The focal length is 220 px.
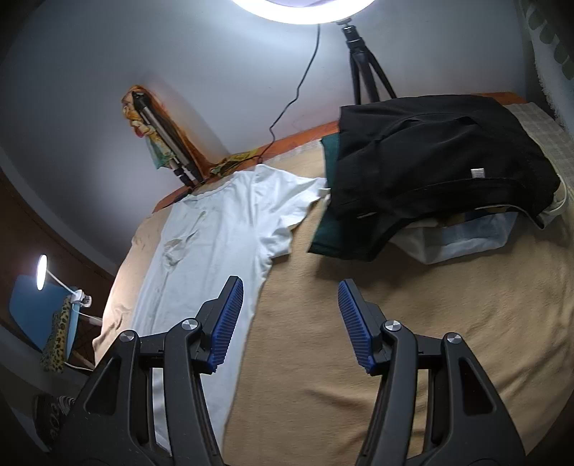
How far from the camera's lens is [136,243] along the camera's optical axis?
1.896ft

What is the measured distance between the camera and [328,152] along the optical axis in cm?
28.0

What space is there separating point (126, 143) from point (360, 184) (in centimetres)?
69.6

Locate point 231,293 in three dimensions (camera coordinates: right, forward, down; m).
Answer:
(-0.027, 0.100, 0.032)

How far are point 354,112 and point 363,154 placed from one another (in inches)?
3.68

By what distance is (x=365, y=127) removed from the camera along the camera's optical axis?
0.23 m

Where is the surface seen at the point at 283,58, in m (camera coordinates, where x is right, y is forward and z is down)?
(-0.010, 0.338, -0.328)

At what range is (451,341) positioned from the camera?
5.9 cm

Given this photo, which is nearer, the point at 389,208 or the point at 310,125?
the point at 389,208

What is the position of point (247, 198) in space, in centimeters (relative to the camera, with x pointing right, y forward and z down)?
(-7.1, 38.3, -4.9)

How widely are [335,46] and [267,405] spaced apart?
54.8 cm

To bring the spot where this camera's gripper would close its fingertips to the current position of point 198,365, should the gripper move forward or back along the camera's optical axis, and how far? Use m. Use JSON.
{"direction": "back", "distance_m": 0.066}

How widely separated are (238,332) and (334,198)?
0.602 feet

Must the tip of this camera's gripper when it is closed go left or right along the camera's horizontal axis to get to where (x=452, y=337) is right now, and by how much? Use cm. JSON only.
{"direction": "right", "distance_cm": 6.5}

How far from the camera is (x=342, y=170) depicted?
0.21 meters

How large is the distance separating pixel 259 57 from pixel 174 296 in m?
0.47

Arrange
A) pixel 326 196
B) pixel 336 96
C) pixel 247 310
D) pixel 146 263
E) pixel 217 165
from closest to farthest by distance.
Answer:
pixel 247 310
pixel 326 196
pixel 336 96
pixel 146 263
pixel 217 165

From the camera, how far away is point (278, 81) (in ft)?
1.25

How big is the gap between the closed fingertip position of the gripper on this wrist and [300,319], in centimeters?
10.3

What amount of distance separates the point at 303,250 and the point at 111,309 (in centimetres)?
57.1

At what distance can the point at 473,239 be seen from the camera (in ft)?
0.50

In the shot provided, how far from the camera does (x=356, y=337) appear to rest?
0.270 ft

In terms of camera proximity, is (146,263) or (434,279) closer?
(434,279)

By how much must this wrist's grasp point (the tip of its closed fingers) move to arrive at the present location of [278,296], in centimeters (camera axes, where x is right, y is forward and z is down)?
(-1.2, 11.2, 4.3)

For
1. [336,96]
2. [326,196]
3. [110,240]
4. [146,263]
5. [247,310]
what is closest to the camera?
[247,310]

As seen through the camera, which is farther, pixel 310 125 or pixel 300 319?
pixel 310 125

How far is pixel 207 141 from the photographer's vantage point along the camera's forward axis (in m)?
0.52
